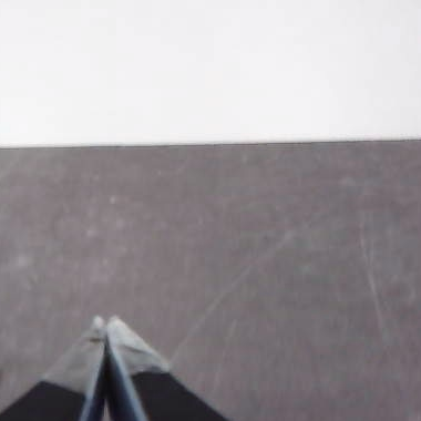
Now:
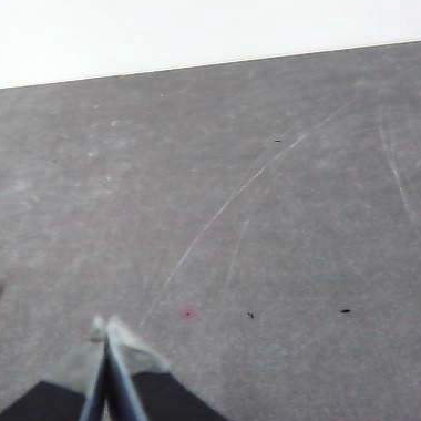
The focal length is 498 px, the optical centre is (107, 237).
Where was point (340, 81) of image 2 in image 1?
[327, 177]
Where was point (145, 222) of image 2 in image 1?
[139, 315]
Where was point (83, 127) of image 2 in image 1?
[83, 201]
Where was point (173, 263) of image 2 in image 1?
hidden
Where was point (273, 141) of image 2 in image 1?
[261, 237]
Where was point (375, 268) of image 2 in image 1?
[348, 390]
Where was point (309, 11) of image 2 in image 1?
[302, 105]
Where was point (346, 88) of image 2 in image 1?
[331, 185]
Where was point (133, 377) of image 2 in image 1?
on the gripper
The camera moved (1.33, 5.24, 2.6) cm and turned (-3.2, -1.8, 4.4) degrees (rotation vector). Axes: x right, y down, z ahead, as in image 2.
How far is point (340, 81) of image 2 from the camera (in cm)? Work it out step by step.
In image 1: (327, 177)
Lens distortion: small
Corrected for the turn = (327, 177) rotated by (3.2, 1.8, -4.4) degrees = (342, 130)
Parallax in y = 130 - 81 = 49 px
Pixels from centre = 130 - 237 = -107 px
Depth = (focal length * move down - pixels from centre * move ahead) / parallax = (498 * 5.24 - (-107) * 2.6) / 49 = (2609.52 - (-278.2)) / 49 = 2887.72 / 49 = 58.9 cm
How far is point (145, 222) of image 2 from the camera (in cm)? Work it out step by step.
In image 1: (139, 315)
Lens distortion: small
Corrected for the turn = (139, 315) rotated by (3.2, 1.8, -4.4) degrees = (159, 284)
Parallax in y = 284 - 222 = 62 px
Pixels from centre = 284 - 237 = 47 px
Depth = (focal length * move down - pixels from centre * move ahead) / parallax = (498 * 5.24 - 47 * 2.6) / 62 = (2609.52 - 122.2) / 62 = 2487.32 / 62 = 40.1 cm
